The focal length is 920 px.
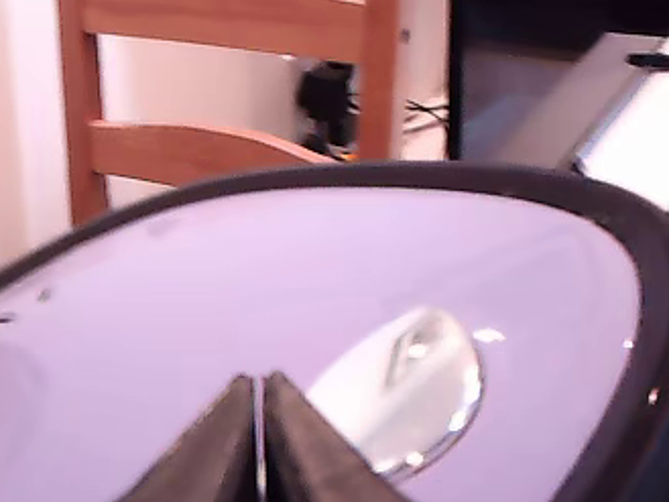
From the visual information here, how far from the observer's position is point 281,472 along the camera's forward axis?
0.108m

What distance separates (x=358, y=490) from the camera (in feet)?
0.321

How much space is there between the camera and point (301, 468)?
4.06 inches

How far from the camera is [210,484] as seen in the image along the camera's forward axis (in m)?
0.099

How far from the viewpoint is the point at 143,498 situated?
0.312ft

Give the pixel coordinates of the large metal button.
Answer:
(401, 385)
